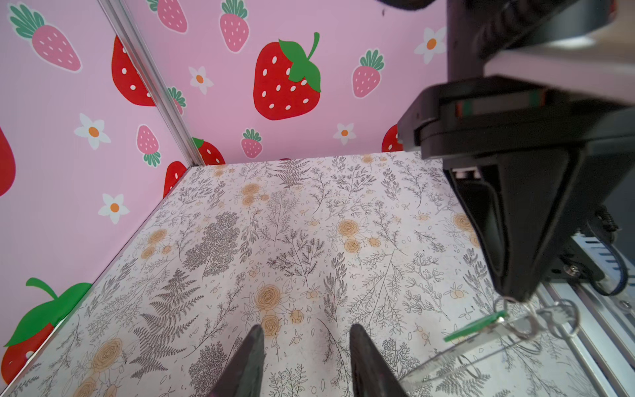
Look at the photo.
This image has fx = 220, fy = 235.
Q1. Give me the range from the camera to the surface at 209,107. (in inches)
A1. ~24.4 in.

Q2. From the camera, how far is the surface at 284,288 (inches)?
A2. ~13.8 in.

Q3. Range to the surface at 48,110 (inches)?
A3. ~15.2 in.

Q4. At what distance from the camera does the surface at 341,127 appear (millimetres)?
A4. ~614 mm.

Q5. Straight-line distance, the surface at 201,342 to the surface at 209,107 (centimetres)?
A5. ~55.2 cm.

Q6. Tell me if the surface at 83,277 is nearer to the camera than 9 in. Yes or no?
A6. No.

